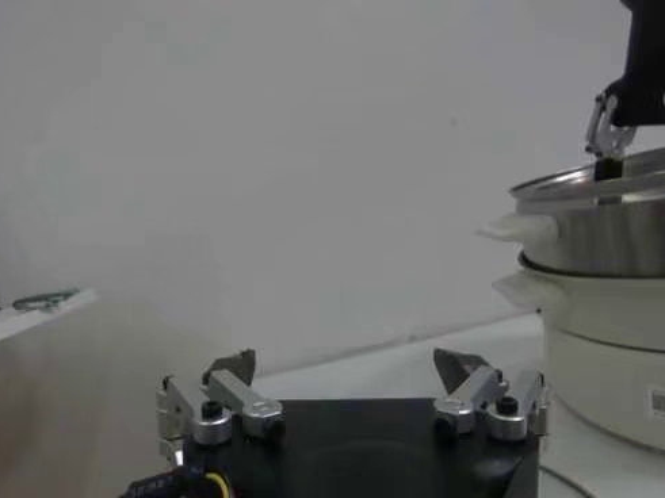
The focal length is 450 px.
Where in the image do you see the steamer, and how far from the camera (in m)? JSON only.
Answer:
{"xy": [644, 244], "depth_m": 0.314}

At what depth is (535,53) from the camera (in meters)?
0.68

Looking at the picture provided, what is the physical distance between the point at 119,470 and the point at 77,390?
0.16 metres

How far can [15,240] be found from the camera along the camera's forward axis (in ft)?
2.43

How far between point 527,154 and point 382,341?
0.37 metres

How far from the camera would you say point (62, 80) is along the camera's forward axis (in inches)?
27.76

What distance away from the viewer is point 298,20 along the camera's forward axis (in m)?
0.68

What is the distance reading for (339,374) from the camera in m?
0.65

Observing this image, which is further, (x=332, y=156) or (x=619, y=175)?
(x=332, y=156)

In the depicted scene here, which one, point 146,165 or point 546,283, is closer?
point 546,283

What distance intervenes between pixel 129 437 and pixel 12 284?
0.33m

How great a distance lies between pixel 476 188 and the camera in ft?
2.31

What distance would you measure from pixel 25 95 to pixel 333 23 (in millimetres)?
513

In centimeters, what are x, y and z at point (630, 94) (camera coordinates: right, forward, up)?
(25.1, 37.9, 13.1)

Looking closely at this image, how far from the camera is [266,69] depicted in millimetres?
691

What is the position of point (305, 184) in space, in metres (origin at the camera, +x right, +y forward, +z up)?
(-0.043, 0.710, 0.102)

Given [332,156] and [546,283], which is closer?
[546,283]

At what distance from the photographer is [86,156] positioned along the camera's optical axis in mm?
718
